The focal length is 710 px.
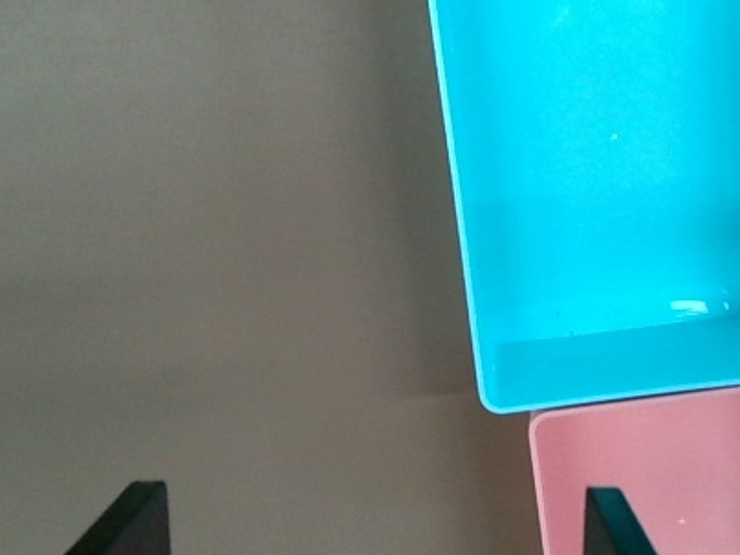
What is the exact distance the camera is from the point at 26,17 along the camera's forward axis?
0.535 meters

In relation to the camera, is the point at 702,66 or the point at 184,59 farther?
the point at 184,59

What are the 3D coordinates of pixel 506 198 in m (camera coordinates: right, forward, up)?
(0.104, 0.532, 0.060)

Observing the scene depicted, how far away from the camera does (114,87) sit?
1.776ft

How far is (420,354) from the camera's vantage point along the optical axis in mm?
572

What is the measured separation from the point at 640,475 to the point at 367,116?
14.42 inches

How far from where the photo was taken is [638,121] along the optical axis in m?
0.507

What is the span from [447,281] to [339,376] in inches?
4.66

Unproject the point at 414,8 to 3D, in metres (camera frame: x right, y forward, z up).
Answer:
(0.033, 0.504, 0.195)

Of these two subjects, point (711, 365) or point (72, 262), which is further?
point (72, 262)

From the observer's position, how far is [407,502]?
0.607 meters

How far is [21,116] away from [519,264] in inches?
15.64

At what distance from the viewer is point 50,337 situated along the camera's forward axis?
1.967 feet

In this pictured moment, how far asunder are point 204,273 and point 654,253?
35.2cm

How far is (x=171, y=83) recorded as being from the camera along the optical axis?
21.10 inches

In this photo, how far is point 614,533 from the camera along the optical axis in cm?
12.5

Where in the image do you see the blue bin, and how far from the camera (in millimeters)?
(645,114), 505 millimeters

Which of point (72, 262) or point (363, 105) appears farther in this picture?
point (72, 262)
